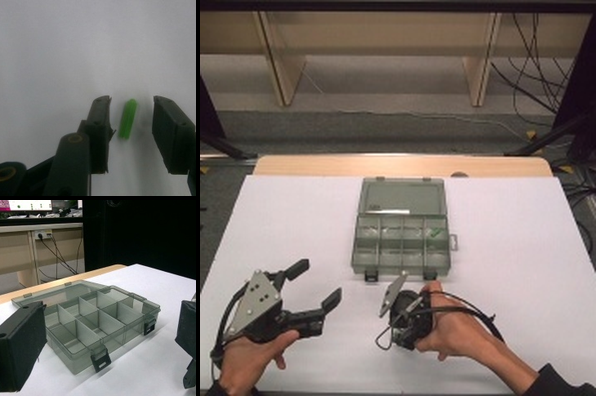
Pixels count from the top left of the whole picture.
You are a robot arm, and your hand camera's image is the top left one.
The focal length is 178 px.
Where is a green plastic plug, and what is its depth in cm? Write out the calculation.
Pixel: (127, 119)
Edges: (123, 138), (132, 99)
Apparent span = √((132 - 123)² + (138 - 99)²) = 40 px
True span ≈ 2.6 cm
Distance from the camera = focal length × true span / apparent span = 178 × 2.6 / 40 = 11.6 cm
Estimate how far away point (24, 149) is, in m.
0.119
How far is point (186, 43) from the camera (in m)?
0.120
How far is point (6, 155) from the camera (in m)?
0.119
